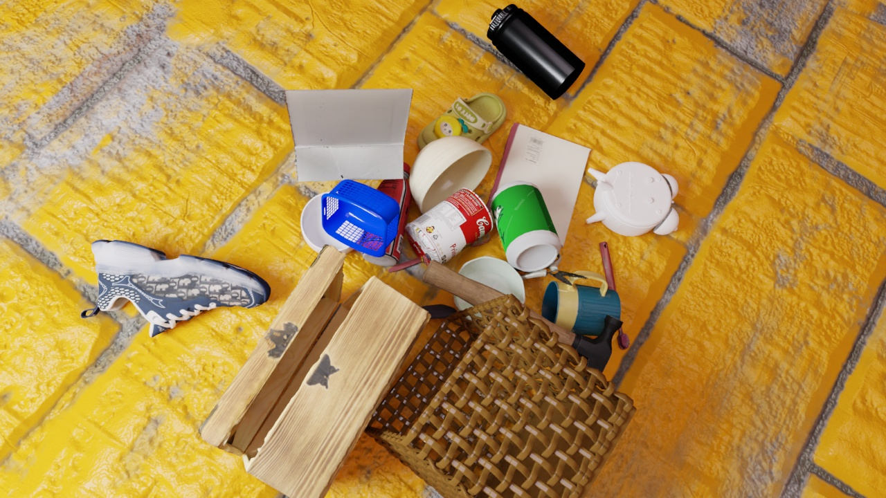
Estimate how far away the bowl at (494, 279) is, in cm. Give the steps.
Edges: (453, 296), (525, 296)
Real size across the view ≈ 11.6 cm
Size in the image = 525 − 453 = 72 px
Focal length ≈ 640 px
Depth = focal length × real size / size in the image = 640 × 11.6 / 72 = 103.1 cm
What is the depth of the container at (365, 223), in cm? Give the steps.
Edges: (322, 197), (396, 235)
Real size across the view ≈ 12.6 cm
Size in the image = √((396 − 322)² + (235 − 197)²) = 83 px
Depth = focal length × real size / size in the image = 640 × 12.6 / 83 = 97.2 cm
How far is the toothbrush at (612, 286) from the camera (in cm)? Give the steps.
Edges: (601, 241), (625, 349)
Real size across the view ≈ 18.7 cm
Size in the image = √((625 − 601)² + (349 − 241)²) = 111 px
Depth = focal length × real size / size in the image = 640 × 18.7 / 111 = 107.8 cm
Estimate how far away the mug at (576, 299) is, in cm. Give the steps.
Edges: (542, 304), (620, 304)
Real size across the view ≈ 12.6 cm
Size in the image = 620 − 542 = 78 px
Depth = focal length × real size / size in the image = 640 × 12.6 / 78 = 103.4 cm
